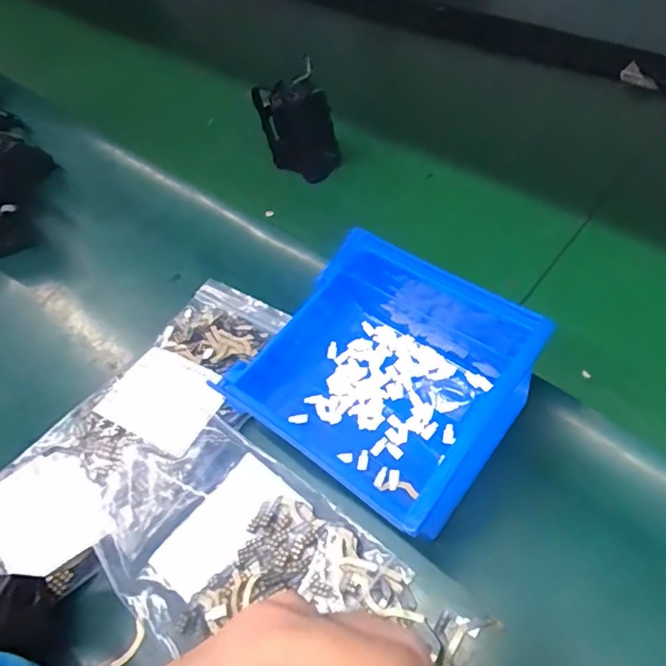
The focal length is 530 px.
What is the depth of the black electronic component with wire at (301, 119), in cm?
42.8
